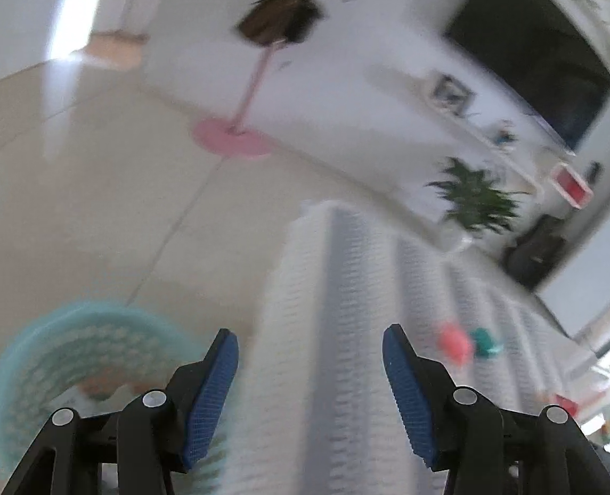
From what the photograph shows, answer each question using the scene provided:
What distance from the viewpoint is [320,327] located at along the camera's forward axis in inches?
13.48

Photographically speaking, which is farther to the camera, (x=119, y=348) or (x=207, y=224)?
(x=207, y=224)

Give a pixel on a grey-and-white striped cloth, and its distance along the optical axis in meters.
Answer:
(355, 327), 0.365 meters

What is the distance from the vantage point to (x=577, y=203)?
1.462 metres

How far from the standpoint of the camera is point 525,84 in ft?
4.037

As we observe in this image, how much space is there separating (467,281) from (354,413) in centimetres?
42.3

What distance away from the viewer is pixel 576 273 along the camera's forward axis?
1.566 m

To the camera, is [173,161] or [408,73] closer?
[173,161]

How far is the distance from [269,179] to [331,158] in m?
0.483

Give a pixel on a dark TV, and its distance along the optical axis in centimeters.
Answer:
[536, 56], 112.2 centimeters

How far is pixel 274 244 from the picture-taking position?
1.052 meters

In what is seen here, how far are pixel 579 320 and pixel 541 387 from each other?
1777 millimetres

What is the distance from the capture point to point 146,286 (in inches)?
28.59

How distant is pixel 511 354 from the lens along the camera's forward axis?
0.481 meters

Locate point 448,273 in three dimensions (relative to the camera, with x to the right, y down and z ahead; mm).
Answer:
(265, 48, 567)

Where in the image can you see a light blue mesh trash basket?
(62,370)

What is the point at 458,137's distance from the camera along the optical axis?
1.529m

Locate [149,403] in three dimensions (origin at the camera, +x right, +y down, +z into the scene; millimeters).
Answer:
(-41, 41, 72)

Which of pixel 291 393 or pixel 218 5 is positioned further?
pixel 218 5

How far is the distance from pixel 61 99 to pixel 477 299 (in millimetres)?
1780
